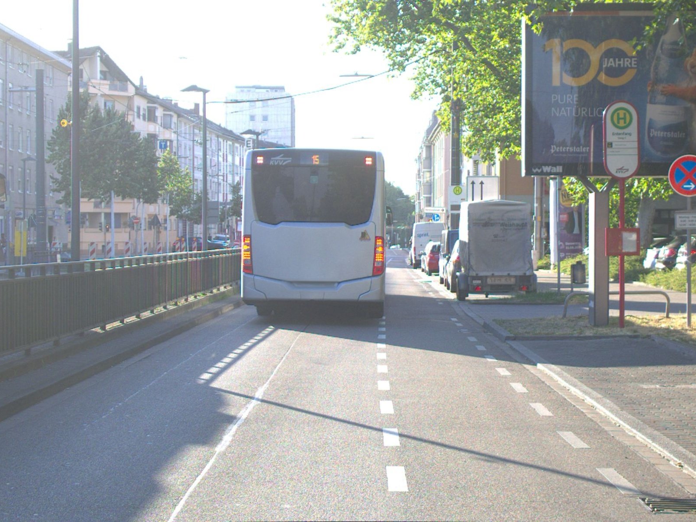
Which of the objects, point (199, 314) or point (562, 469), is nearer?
point (562, 469)

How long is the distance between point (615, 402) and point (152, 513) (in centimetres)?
680

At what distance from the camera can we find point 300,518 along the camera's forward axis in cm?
824

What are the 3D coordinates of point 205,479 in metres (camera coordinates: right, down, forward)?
(-0.91, 1.38, 9.53)

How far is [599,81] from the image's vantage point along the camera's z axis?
24.7m

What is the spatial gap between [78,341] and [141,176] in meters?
62.0

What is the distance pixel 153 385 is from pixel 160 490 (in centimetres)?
625

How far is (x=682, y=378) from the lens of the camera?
16287 mm

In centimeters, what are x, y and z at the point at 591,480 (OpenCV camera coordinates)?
(157, 141, 961)

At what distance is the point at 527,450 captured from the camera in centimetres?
1095

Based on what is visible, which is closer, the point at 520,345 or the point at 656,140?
the point at 520,345

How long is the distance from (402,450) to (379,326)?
15.1 metres

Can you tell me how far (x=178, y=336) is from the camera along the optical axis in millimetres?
21486

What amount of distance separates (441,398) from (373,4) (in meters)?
41.7

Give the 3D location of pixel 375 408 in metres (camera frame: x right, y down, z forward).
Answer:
(0.24, 1.33, 13.47)

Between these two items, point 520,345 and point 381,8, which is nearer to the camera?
point 520,345

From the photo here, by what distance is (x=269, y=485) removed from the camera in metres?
9.30

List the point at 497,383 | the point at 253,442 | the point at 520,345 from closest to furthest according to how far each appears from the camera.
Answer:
the point at 253,442
the point at 497,383
the point at 520,345

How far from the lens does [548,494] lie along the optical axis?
9067 millimetres

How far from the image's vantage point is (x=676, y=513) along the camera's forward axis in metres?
8.43

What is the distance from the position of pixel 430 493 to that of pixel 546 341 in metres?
13.5

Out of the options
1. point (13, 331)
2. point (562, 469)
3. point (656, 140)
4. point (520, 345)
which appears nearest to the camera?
point (562, 469)

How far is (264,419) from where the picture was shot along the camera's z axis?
12566mm
